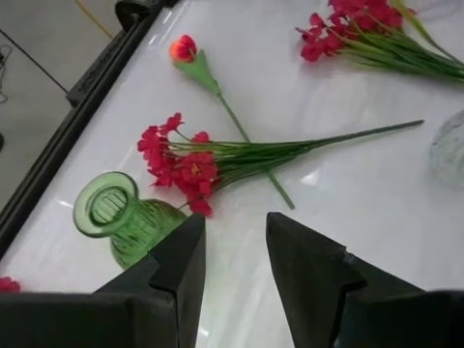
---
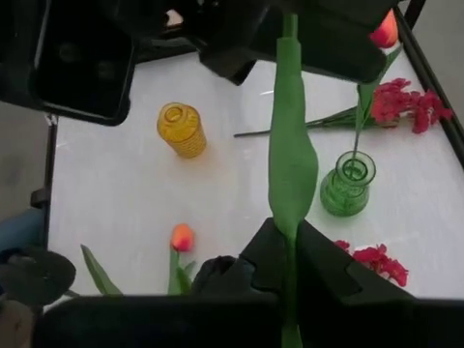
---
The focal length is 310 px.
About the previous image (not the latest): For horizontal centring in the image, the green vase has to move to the right.
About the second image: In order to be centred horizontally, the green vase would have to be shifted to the left.
